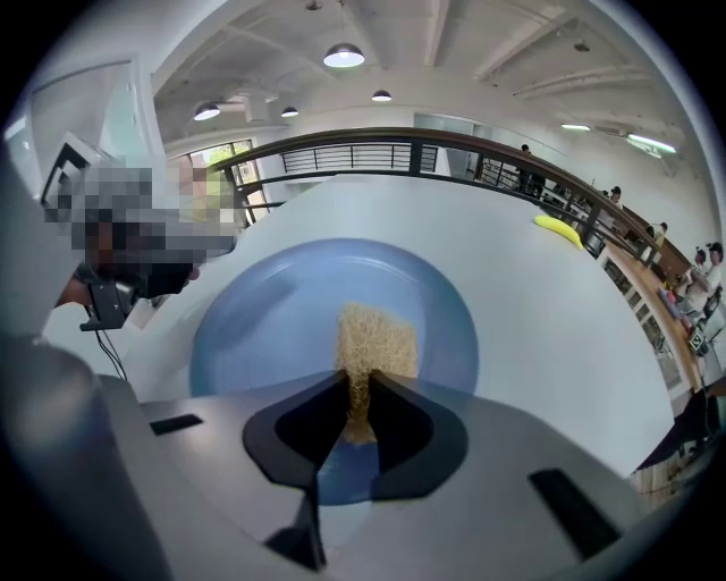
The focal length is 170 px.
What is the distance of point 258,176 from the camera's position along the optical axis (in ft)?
17.854

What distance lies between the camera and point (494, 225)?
14.14 inches

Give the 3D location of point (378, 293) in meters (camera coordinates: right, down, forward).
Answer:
(0.020, 0.008, 0.198)

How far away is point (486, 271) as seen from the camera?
0.228 metres

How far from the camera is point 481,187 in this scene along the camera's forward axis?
740 millimetres

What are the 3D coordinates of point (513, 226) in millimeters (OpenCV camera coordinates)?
(420, -167, 367)

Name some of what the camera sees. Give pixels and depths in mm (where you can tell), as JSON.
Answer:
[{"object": "plate", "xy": [272, 318]}, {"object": "sponge", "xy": [371, 339], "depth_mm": 108}, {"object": "banana", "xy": [559, 228]}]

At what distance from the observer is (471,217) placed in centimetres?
38.4

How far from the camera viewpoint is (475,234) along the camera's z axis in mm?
315

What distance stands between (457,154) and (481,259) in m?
8.299

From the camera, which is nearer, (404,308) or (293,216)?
(404,308)

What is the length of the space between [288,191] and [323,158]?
2055 mm

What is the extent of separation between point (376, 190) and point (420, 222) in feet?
0.938

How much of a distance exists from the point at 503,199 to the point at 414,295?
82.0cm

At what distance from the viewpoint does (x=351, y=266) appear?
0.215 m

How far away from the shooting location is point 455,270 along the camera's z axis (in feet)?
0.752

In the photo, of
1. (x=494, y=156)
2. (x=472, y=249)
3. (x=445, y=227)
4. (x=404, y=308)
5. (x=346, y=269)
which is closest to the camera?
(x=404, y=308)

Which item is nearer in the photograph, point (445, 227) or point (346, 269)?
point (346, 269)
